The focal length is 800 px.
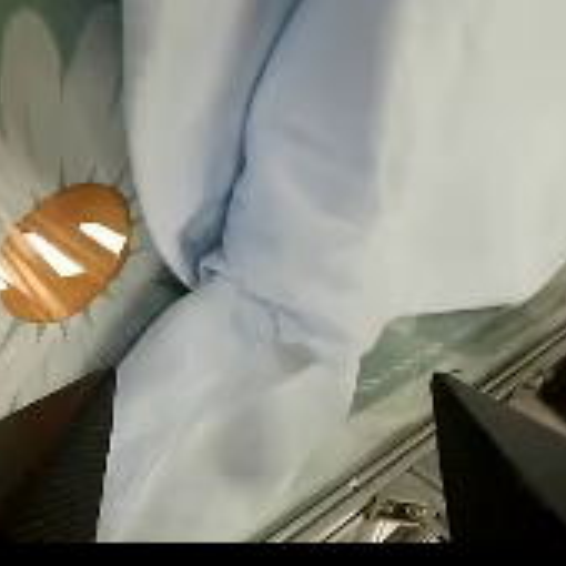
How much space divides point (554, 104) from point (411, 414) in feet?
0.618

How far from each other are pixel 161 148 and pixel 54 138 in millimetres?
32

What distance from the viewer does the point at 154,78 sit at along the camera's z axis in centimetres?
18.8

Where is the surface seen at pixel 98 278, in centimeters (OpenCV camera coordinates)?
(-4.8, -0.1, 20.7)

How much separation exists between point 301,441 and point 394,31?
18.0 centimetres

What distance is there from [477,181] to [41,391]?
0.758ft

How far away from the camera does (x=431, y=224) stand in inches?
13.72

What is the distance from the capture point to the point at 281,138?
0.237m

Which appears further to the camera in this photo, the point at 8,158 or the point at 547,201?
the point at 547,201

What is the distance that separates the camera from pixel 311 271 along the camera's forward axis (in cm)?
27.9

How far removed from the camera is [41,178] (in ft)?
0.582

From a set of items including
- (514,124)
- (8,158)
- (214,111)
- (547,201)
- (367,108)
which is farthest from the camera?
(547,201)

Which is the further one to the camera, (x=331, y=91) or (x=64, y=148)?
(x=331, y=91)

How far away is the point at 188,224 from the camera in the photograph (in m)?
0.224

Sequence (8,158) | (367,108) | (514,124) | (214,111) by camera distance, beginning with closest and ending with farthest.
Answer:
(8,158)
(214,111)
(367,108)
(514,124)

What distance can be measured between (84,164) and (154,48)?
0.103ft

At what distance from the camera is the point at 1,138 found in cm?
16.5

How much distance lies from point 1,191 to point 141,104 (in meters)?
0.039

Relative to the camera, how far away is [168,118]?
197 mm

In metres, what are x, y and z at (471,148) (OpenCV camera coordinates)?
(0.081, -0.058, 0.344)

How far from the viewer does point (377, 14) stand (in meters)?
0.245

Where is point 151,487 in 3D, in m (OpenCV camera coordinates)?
(-0.046, 0.071, 0.279)

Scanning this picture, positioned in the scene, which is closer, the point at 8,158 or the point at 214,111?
the point at 8,158
